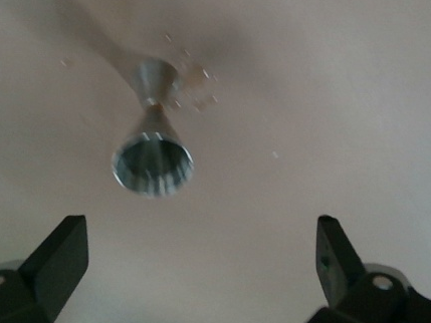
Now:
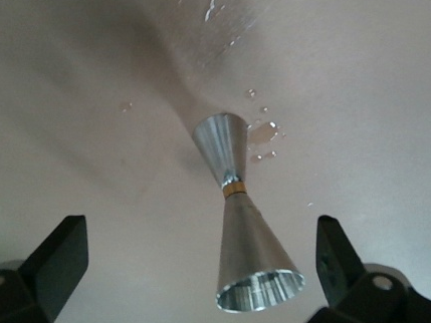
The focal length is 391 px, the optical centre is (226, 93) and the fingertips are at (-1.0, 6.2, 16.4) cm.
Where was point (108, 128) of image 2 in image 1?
[60, 86]
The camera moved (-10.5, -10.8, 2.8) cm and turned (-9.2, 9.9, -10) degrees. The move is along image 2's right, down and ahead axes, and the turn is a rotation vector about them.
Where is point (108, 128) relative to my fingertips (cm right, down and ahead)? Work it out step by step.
Match in image 1: (60, 86)
Lens distortion: small
Without the rotation = (60, 86) rotated by (9.2, -9.9, 10) degrees = (-22, -20)
Parallax in y = -20 - 128 = -148 px
Pixels from centre = -20 - 93 = -113 px
Depth = (focal length * move down - pixels from centre * move ahead) / parallax = (391 * (-10.8) - (-113) * 2.8) / (-148) = (-4222.8 - (-316.4)) / (-148) = -3906.4 / (-148) = 26.4 cm
Right of the camera = (x - centre x) * depth / focal length = (108 - 226) * 26.4 / 391 = -8.0 cm
Down from the camera = (y - centre y) * depth / focal length = (128 - 93) * 26.4 / 391 = 2.4 cm
From the fingertips = (right, down, depth) - fingertips = (-8.0, 2.4, 26.4) - (-1.0, 6.2, 16.4) = (-7.0, -3.8, 10.0) cm
Would the fingertips close on that exact spot? no
